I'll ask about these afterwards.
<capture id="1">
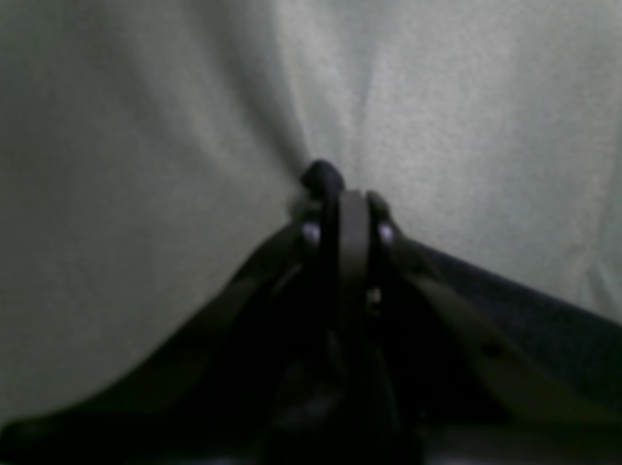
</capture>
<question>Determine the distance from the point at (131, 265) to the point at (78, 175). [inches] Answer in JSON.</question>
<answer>{"value_in": 1.4}</answer>
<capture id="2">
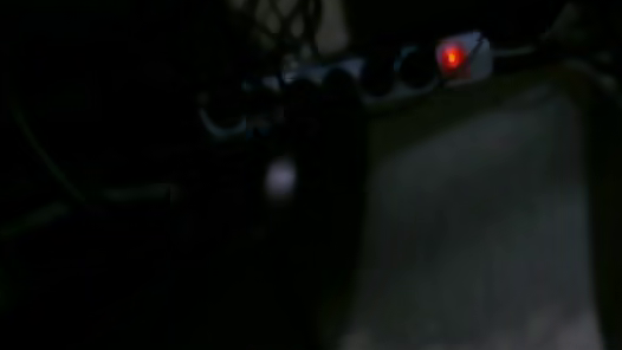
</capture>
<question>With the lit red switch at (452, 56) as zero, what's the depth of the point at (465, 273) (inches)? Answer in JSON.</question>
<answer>{"value_in": 6.2}</answer>
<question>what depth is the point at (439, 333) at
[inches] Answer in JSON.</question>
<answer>{"value_in": 32.8}</answer>
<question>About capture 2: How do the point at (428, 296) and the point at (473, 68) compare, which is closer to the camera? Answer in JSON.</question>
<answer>{"value": "point at (473, 68)"}</answer>
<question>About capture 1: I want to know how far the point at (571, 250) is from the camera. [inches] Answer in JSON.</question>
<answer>{"value_in": 4.4}</answer>
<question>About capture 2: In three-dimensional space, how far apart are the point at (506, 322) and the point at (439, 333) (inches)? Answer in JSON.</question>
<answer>{"value_in": 3.5}</answer>
